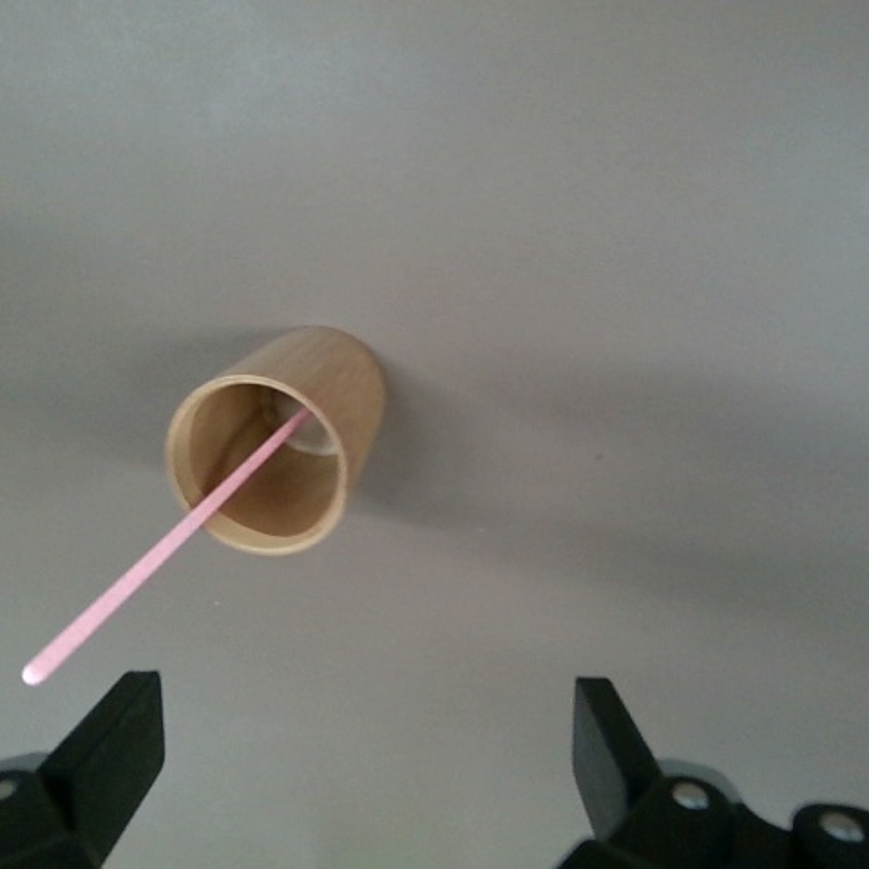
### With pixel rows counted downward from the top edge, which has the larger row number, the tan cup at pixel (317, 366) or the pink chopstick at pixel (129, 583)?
the pink chopstick

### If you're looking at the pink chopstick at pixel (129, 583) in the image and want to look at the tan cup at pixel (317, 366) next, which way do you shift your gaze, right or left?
right

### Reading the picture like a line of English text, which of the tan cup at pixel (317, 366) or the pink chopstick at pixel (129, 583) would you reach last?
the tan cup

